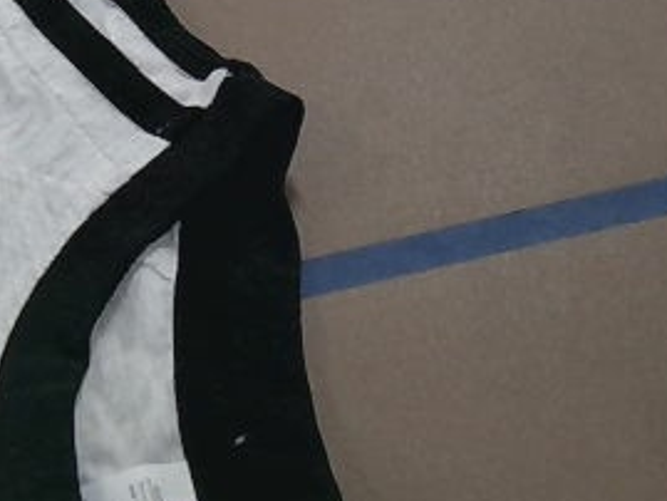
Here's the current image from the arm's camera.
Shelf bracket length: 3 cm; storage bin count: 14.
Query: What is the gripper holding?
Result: No gripper is visible in the photo, so it can't be seen holding anything.
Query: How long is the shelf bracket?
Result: The shelf bracket is 3 cm long.
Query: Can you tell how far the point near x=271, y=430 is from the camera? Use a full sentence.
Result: Measured from the camera, the point near x=271, y=430 is 23.9 cm away.
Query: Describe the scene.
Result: A light grey or white garment with wide black bands lies on a plain brown surface, with part of a white label showing inside it. A strip of blue tape runs from the garment's edge to the right side of the photo.
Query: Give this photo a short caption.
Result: Black and white garment on brown surface
